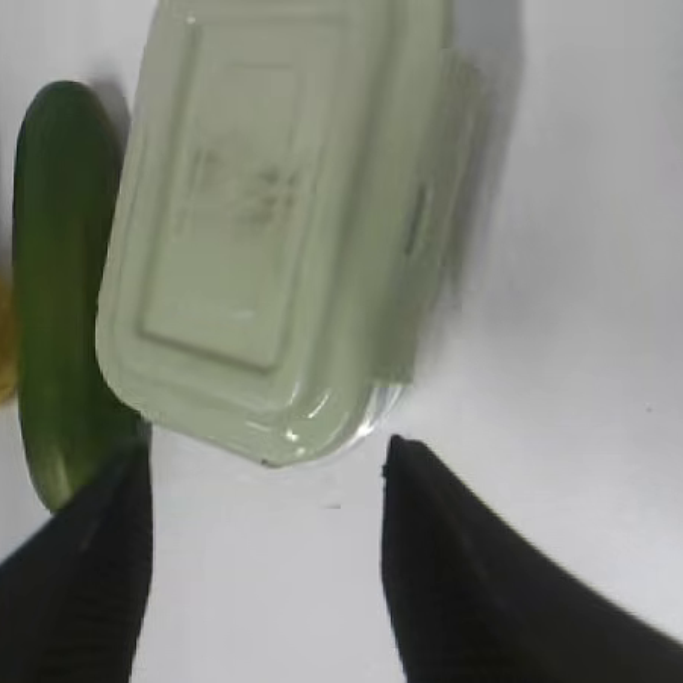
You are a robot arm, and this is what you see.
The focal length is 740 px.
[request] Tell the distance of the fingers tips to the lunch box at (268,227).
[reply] ~9.7 cm
